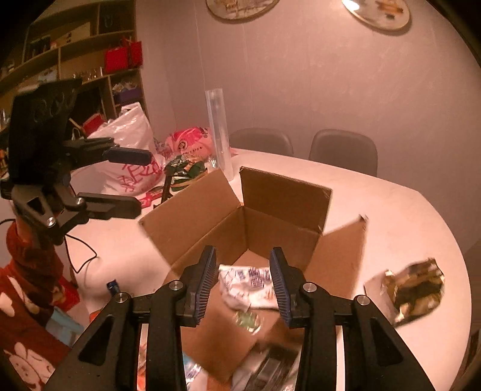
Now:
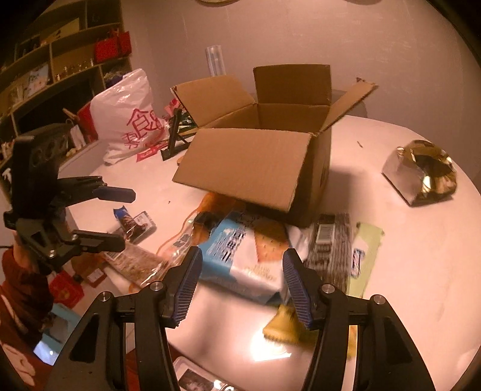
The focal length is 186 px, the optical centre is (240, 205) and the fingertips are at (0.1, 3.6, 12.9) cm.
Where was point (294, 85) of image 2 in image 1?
[285, 201]
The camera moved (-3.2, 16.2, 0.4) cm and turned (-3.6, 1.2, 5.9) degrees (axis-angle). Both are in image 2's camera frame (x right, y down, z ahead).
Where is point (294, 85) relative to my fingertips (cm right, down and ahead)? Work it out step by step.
In image 1: (285, 201)
Lens distortion: too large to triangulate
Depth: about 24.0 cm
Right of the camera: about 8.7 cm
Down from the camera: about -18.9 cm
From the fingertips = (right, down, depth) - fingertips = (8.7, -18.9, 24.0) - (0.1, 3.6, 12.9) = (8.6, -22.5, 11.1) cm
Between the fingers? no
